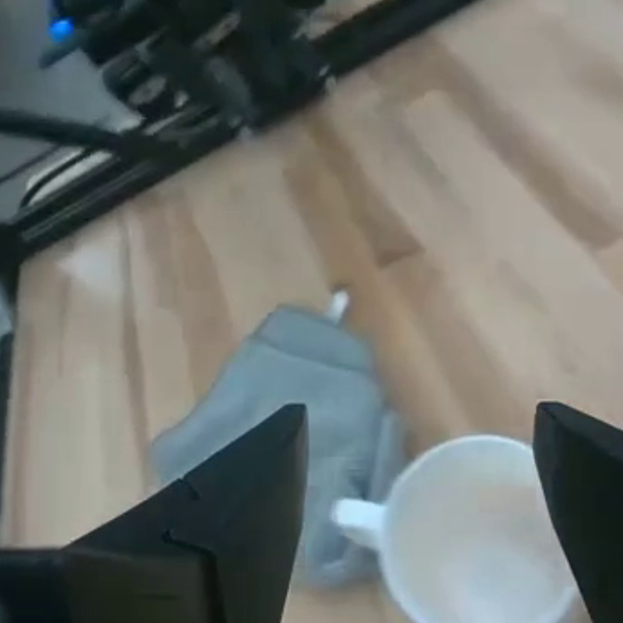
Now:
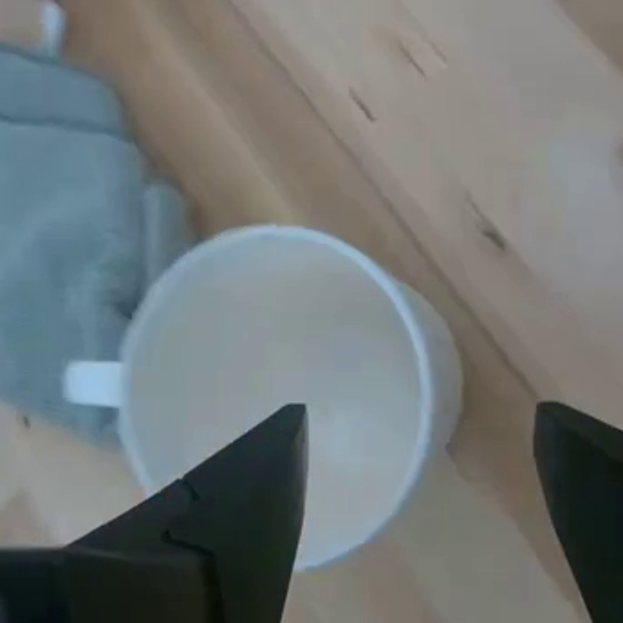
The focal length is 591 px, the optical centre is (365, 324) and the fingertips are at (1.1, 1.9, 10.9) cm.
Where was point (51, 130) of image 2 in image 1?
[322, 365]
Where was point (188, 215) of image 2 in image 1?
[405, 437]
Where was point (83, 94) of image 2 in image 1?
[350, 348]
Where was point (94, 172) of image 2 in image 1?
[348, 395]
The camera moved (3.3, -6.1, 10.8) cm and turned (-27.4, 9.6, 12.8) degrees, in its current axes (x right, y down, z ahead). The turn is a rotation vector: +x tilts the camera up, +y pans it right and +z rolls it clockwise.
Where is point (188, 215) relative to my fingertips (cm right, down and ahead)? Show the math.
In image 1: (405, 437)
Lens distortion: small
Corrected for the turn = (405, 437) rotated by (27.4, -9.6, -12.8) degrees = (296, 149)
Parallax in x = 296 - 188 = 108 px
Pixels from centre = 296 - 365 = -69 px
Depth = (focal length × move right - pixels from centre × move ahead) / parallax = (591 × 3.3 - (-69) × 10.8) / 108 = (1950.3 - (-745.2)) / 108 = 2695.5 / 108 = 25.0 cm
Right of the camera = (x - centre x) × depth / focal length = (188 - 365) × 25.0 / 591 = -7.5 cm
Down from the camera = (y - centre y) × depth / focal length = (215 - 324) × 25.0 / 591 = -4.6 cm
Offset = (right, down, depth) - fingertips = (-7.5, -4.6, 25.0) - (1.1, 1.9, 10.9) = (-8.6, -6.5, 14.1) cm
Would closing now pinch that exact spot? no
